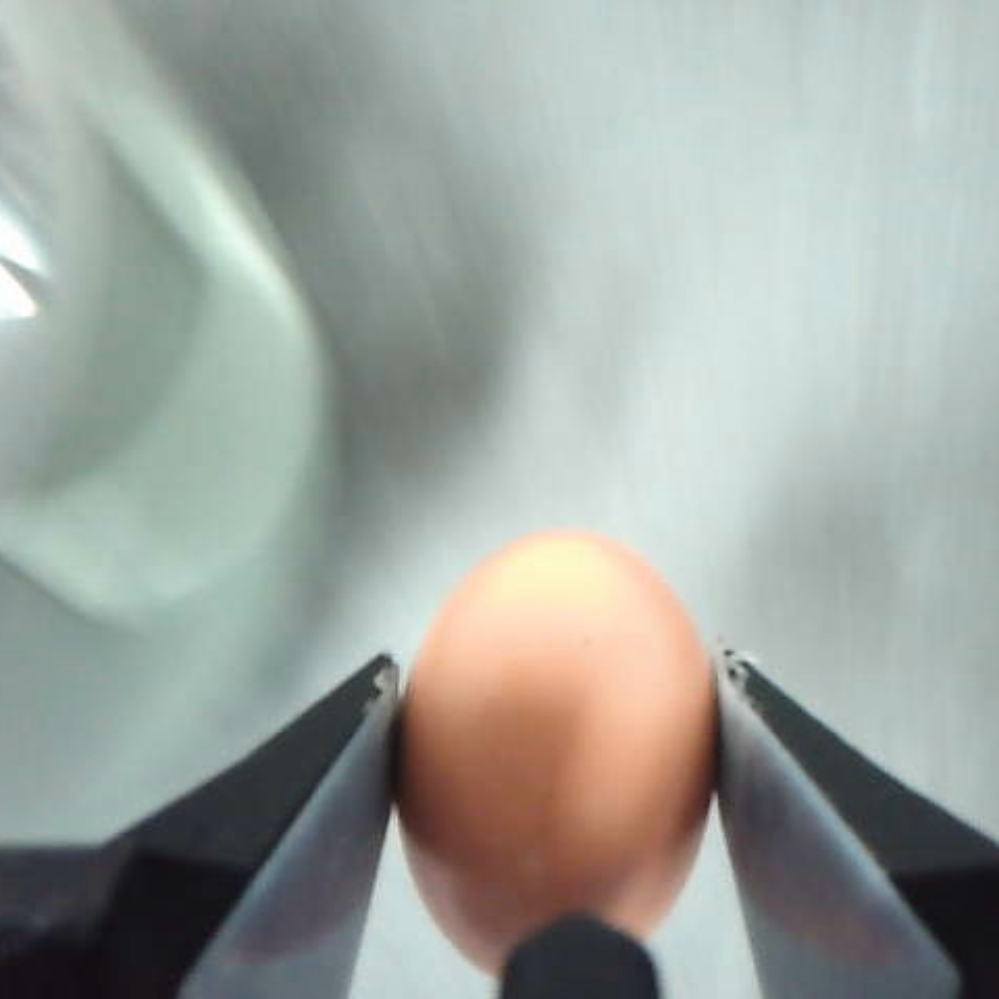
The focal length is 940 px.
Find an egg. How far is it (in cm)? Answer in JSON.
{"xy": [558, 716], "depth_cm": 10.6}
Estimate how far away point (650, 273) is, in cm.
28.0
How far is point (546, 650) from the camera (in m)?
0.110
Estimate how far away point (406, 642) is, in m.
0.263
